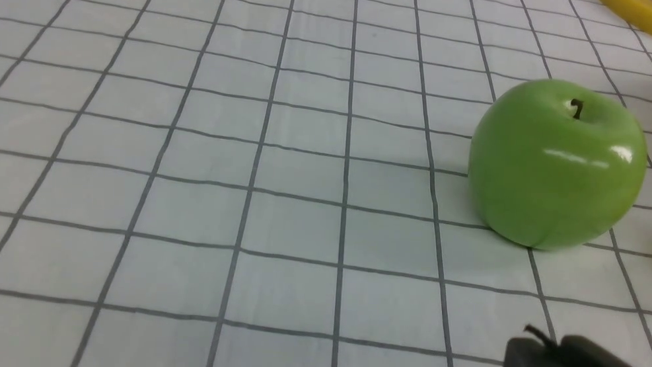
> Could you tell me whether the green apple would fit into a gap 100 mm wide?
yes
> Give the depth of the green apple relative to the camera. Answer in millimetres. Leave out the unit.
261
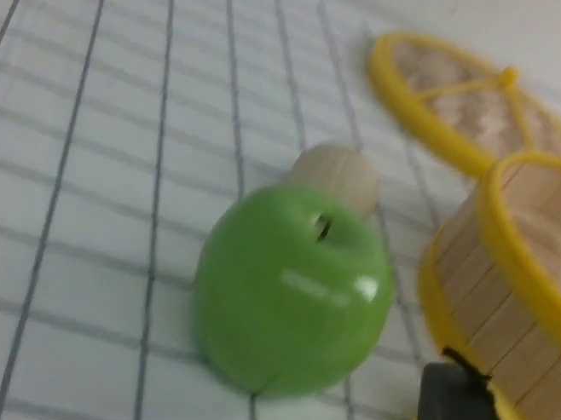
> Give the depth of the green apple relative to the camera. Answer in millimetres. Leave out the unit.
280
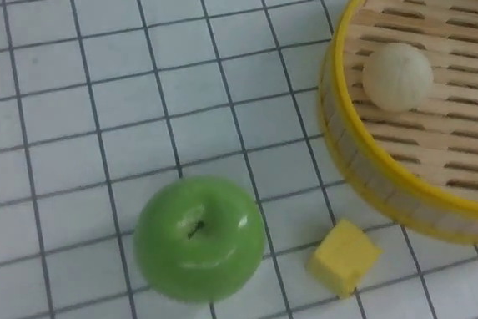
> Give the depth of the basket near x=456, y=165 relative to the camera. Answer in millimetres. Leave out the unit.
552
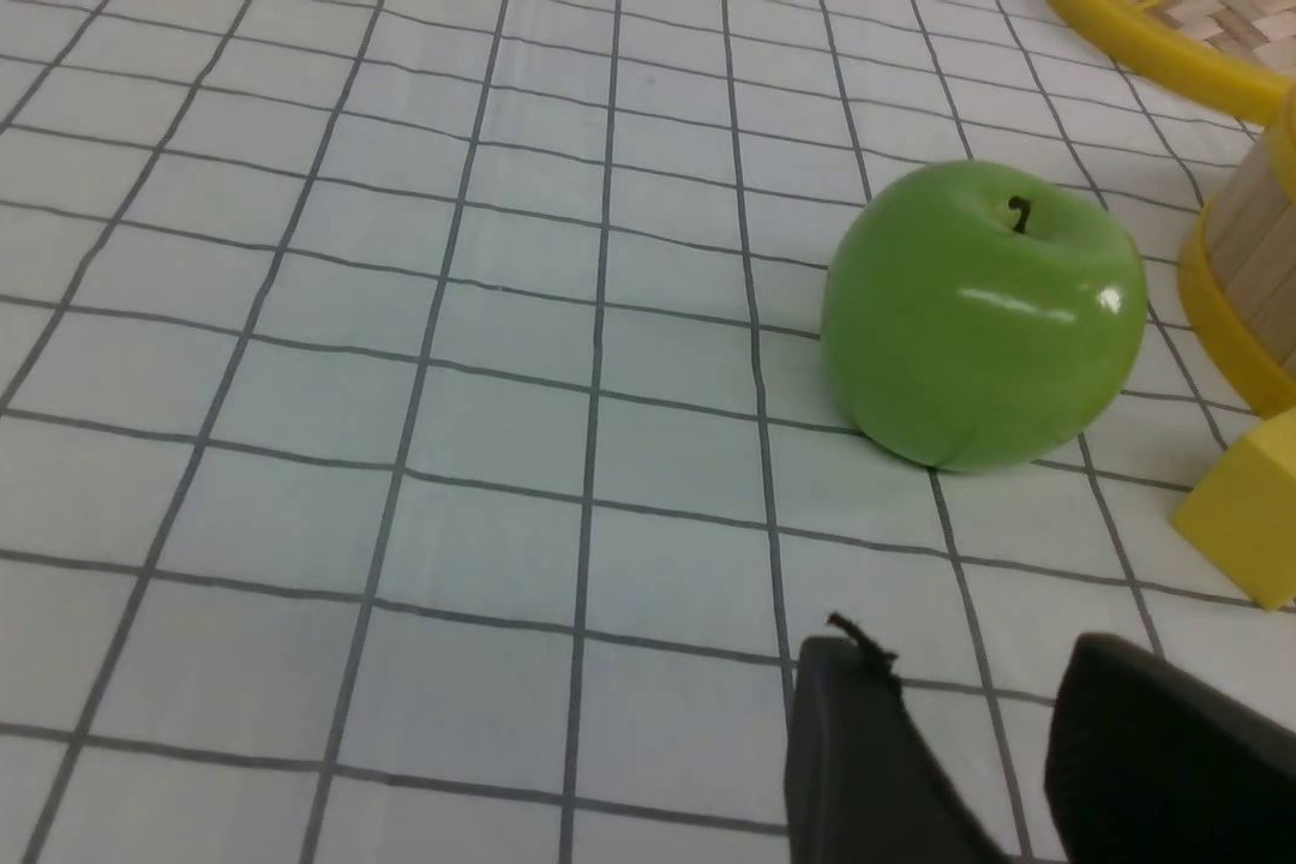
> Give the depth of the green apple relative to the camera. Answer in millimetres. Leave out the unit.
259
